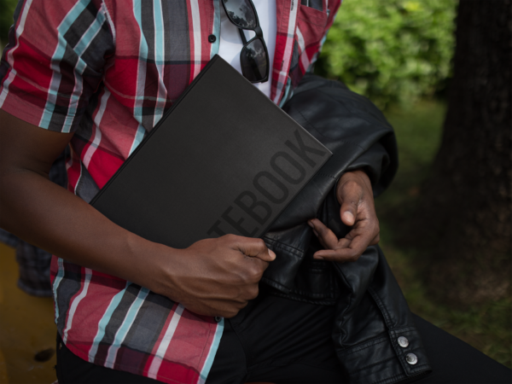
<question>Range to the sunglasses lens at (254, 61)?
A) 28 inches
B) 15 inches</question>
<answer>A</answer>
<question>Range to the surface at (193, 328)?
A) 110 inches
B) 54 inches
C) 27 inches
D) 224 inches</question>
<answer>C</answer>
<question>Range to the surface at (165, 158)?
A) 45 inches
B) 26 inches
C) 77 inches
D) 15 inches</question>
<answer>B</answer>
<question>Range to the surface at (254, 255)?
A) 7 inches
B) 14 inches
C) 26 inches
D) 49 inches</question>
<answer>C</answer>
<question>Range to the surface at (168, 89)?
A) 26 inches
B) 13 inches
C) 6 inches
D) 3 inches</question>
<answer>A</answer>
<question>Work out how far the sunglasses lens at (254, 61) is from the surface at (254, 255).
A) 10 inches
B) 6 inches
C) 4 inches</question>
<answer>A</answer>
